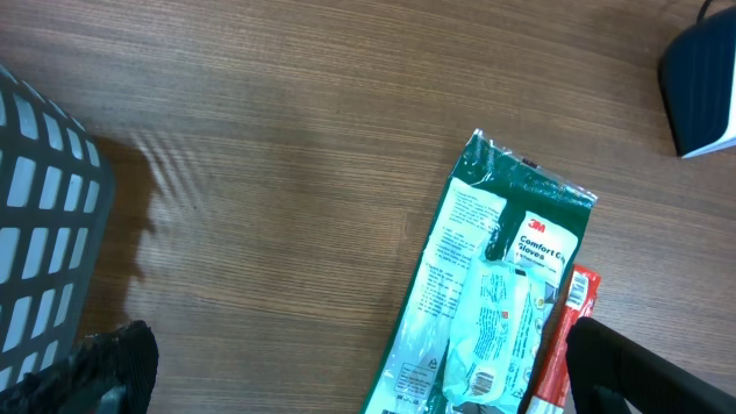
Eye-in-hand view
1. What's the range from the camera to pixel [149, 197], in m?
0.298 metres
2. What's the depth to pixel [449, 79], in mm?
343 millimetres
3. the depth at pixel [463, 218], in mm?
317 millimetres
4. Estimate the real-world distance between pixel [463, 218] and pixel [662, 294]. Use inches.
8.6 inches
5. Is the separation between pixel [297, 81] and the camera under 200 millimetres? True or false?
false
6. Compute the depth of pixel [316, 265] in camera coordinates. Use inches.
12.3 inches
